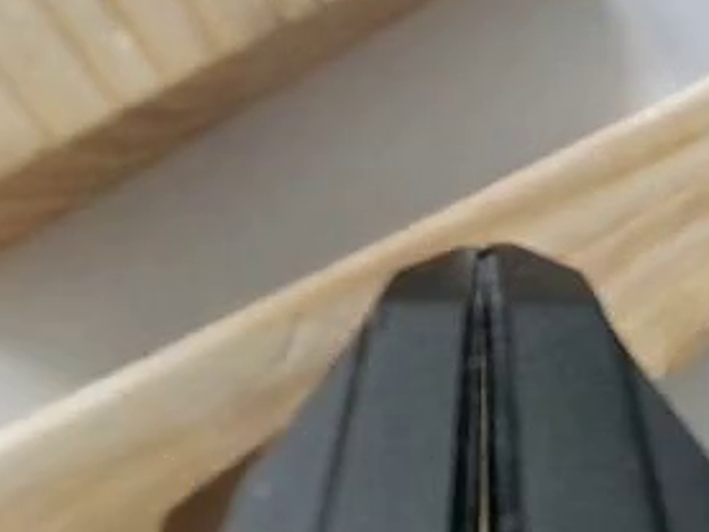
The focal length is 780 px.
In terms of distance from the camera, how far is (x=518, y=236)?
106 millimetres

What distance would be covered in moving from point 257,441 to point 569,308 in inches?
1.44

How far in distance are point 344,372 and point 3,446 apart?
3.1cm

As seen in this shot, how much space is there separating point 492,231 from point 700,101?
5.0cm

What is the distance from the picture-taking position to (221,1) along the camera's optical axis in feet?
0.307

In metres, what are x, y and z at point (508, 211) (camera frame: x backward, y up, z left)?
(-0.106, 0.008, -0.021)

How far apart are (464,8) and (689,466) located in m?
0.095

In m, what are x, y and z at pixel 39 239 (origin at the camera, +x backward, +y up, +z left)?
(-0.096, 0.003, 0.036)

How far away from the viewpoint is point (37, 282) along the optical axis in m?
0.094

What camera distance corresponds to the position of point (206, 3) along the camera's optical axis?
93 millimetres

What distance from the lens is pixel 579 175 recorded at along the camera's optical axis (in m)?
0.111

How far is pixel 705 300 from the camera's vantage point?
0.380ft

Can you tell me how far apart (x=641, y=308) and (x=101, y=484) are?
7.5 centimetres

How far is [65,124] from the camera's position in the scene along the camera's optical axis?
84mm

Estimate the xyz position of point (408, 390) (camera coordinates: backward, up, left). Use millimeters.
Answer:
(-74, -12, -5)

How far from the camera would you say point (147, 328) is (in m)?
0.097

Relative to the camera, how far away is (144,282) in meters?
0.099
